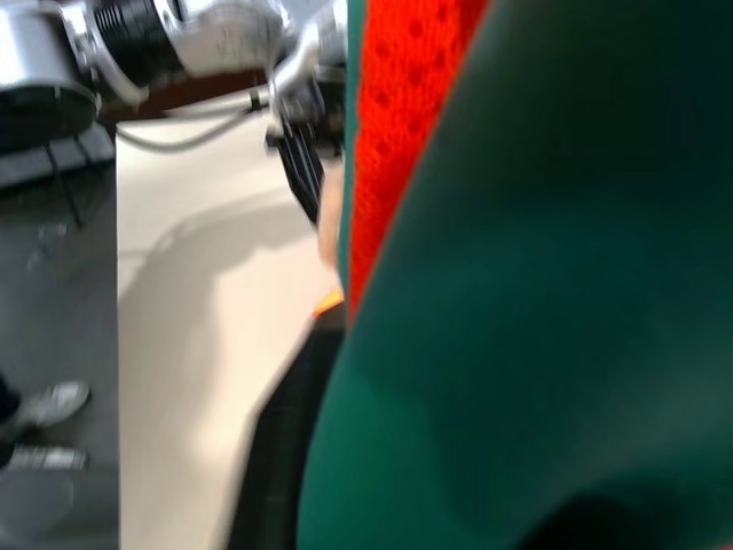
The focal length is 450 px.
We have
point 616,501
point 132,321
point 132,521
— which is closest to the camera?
point 616,501

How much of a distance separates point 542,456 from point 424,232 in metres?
0.036

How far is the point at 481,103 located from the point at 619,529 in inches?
2.71

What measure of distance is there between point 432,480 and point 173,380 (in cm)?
26.9

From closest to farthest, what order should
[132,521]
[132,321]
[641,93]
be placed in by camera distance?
[641,93] < [132,521] < [132,321]

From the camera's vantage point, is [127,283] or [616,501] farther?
[127,283]

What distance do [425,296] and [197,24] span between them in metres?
0.304

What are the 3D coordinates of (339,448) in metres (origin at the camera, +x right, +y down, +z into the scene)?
(-0.003, 0.025, 0.066)

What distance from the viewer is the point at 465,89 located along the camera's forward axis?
2.12 inches

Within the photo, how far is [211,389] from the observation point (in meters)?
0.284

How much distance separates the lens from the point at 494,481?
0.063 meters

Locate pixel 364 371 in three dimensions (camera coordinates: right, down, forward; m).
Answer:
(0.001, 0.014, 0.064)

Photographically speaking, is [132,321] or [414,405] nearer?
[414,405]

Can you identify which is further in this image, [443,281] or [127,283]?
[127,283]

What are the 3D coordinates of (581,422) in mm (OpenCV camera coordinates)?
(31, 21, 62)

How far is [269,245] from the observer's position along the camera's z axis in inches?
15.23

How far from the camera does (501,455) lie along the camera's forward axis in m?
0.062

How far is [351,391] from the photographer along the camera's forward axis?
65 millimetres

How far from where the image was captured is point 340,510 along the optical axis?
0.212 feet

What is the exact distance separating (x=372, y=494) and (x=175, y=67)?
0.326 metres

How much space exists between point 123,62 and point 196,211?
0.550ft

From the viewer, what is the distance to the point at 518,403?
0.197 feet

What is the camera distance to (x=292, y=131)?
0.924ft
